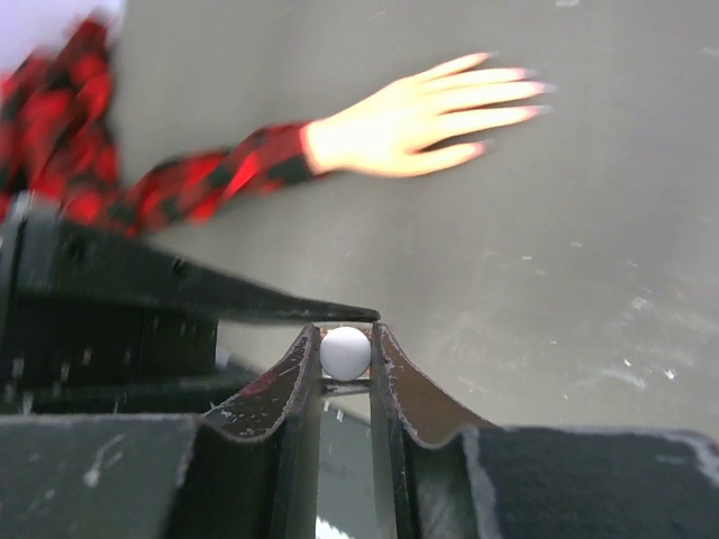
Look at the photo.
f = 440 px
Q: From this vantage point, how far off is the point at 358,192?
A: Estimated at 16.7 in.
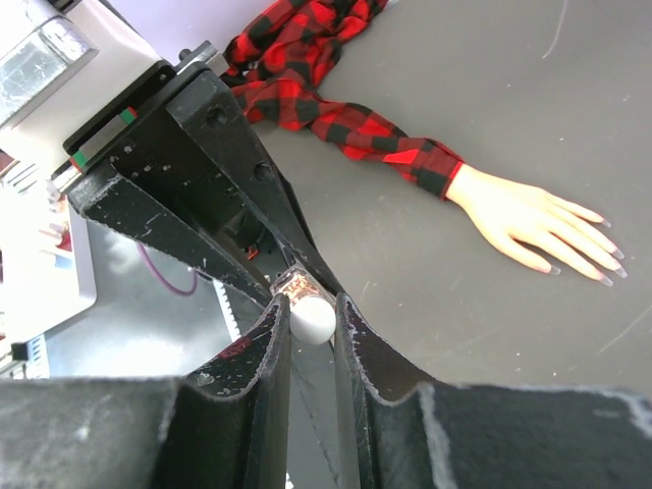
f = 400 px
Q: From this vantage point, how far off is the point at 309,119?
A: Estimated at 22.6 in.
